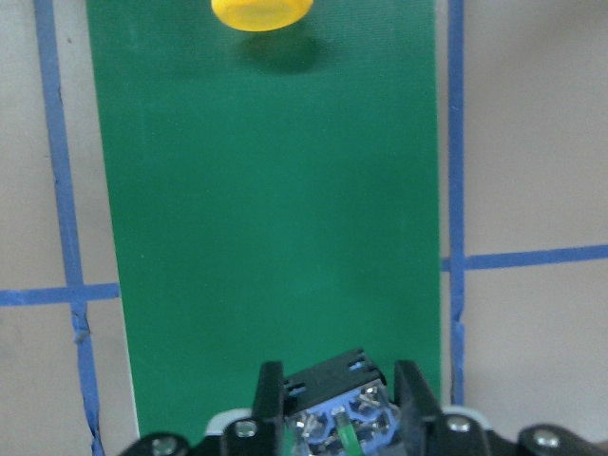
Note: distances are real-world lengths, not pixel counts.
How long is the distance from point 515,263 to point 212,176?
0.209m

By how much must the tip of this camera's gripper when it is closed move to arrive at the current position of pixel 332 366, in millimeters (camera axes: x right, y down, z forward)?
(-2, -8, 2)

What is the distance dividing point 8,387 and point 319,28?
0.912ft

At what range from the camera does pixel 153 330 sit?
0.664 ft

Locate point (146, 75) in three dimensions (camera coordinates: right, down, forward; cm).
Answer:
(-7.0, -6.4, 18.9)

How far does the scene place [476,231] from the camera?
286 millimetres

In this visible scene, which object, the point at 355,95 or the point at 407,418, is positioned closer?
the point at 407,418

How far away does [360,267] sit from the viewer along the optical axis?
209 mm

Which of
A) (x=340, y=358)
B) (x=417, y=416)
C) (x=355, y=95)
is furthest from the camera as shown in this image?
(x=355, y=95)

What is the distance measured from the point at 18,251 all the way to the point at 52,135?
0.072 metres

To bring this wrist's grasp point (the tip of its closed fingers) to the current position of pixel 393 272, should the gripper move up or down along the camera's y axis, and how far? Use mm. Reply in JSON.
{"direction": "up", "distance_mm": 37}

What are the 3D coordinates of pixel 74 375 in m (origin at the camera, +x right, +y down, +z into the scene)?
(-0.147, 0.094, 0.273)

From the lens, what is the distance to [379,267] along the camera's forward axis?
8.25 inches

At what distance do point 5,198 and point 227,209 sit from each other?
0.498 ft

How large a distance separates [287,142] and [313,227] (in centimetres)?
4.0

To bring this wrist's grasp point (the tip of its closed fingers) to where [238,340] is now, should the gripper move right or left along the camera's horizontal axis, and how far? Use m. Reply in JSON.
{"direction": "left", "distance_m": 0.044}

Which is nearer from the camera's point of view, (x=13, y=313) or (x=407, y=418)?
(x=407, y=418)

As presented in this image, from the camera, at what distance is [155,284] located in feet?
0.656

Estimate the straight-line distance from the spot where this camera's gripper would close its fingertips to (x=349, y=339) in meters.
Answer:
0.054

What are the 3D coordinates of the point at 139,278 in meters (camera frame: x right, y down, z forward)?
(-0.077, 0.024, 0.199)

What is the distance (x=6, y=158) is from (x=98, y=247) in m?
0.072

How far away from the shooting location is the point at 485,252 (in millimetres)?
288

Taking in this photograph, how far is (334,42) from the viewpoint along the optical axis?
19.6 cm

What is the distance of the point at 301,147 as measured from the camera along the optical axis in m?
0.200

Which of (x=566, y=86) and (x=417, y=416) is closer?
(x=417, y=416)

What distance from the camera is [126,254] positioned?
0.197 meters

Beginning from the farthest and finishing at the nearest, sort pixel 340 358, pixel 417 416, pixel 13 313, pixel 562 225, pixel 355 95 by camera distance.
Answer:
1. pixel 562 225
2. pixel 13 313
3. pixel 355 95
4. pixel 340 358
5. pixel 417 416
